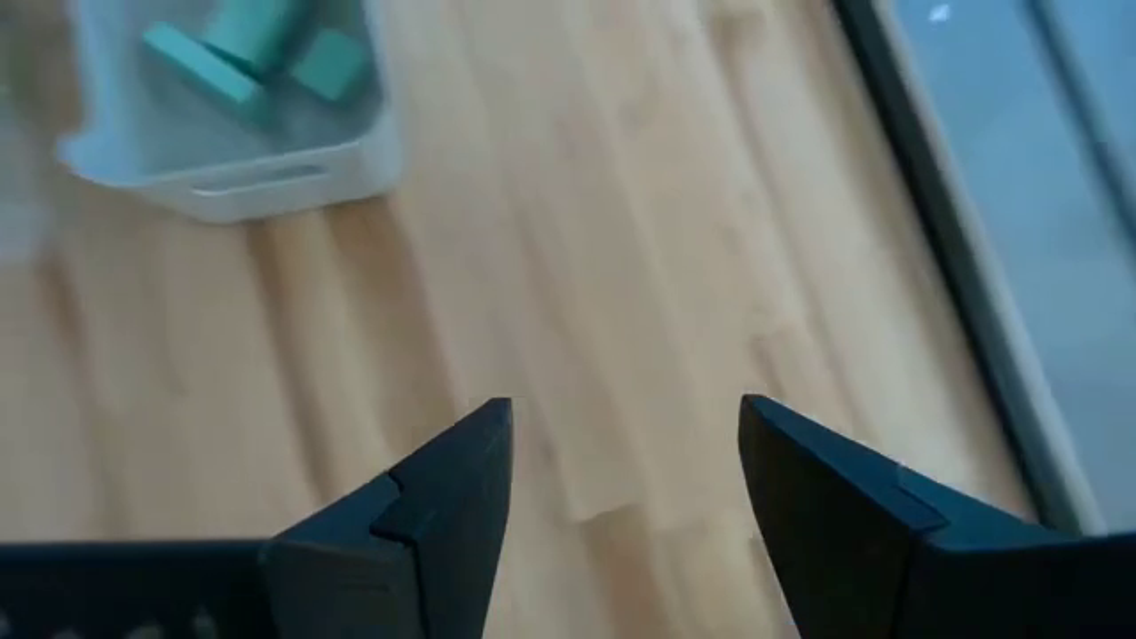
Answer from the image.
Please work out how wide the teal block near x=332, y=64 is. Use cm. Just the number.
Answer:
3.5
What is the depth value of the teal block near x=332, y=64? Use cm. Just the number.
Answer:
32.6
